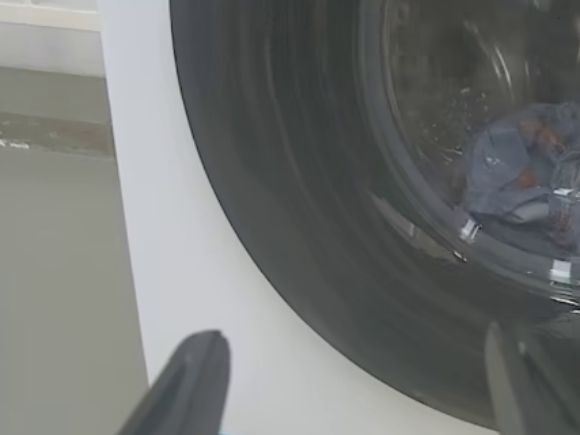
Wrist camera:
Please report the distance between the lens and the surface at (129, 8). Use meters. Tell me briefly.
Looks like 0.404 metres.

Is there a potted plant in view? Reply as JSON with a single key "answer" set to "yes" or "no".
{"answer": "no"}

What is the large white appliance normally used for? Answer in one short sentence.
It is normally used for doing laundry.

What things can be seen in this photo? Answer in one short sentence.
A white front-loading washing machine with a round dark-rimmed door, some bluish-grey and orange material behind its glass, a grey floor, part of a pale wall and two dark gripper fingers.

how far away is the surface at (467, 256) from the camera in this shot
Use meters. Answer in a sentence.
I'd estimate 0.425 metres.

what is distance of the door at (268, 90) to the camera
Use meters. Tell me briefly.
Approximately 0.380 metres.

